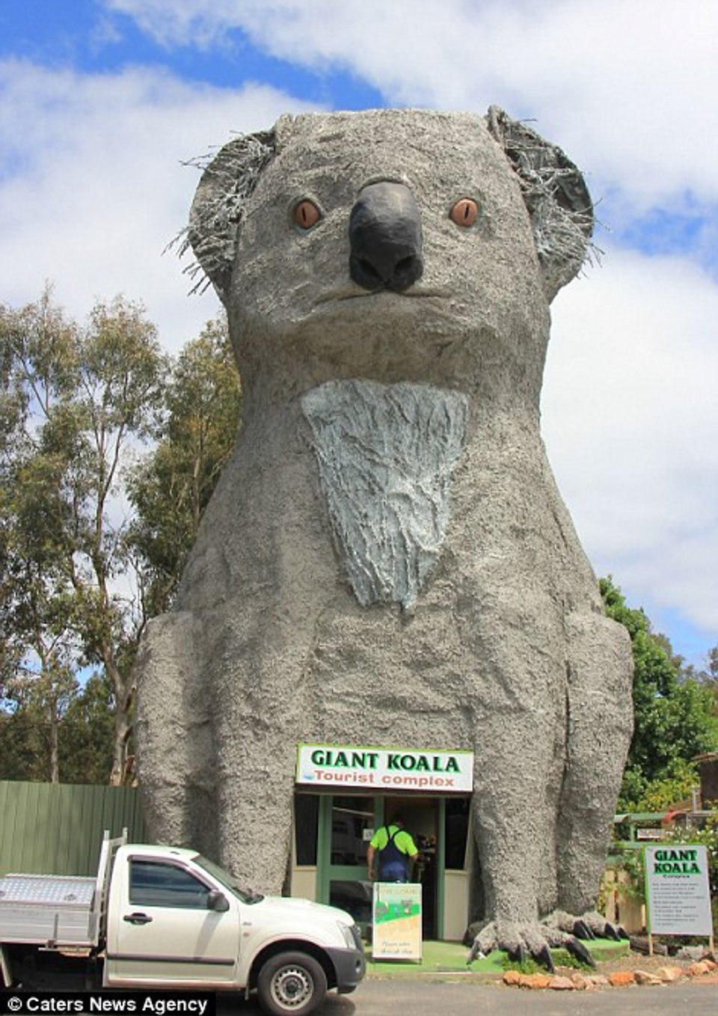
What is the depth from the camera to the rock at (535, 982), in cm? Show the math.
Edges: (520, 981), (551, 981)
True size across the line of sight ≈ 25.2 cm
Apparent size = 551 - 520 = 31 px
Focal length ≈ 1120 px
Depth = focal length * true size / apparent size = 1120 * 25.2 / 31 = 910.5 cm
